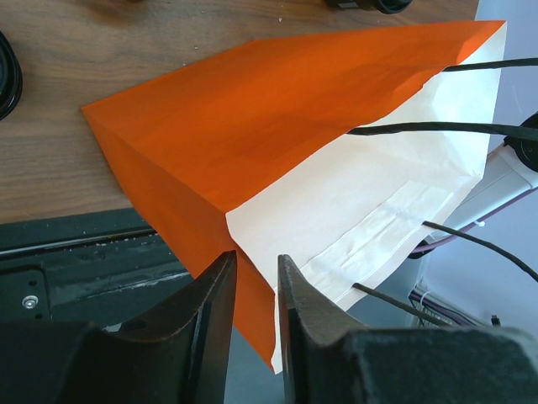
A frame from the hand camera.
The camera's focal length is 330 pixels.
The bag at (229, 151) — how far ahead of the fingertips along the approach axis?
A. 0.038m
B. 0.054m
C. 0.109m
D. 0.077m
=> B. 0.054m
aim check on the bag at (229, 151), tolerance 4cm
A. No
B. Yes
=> B. Yes
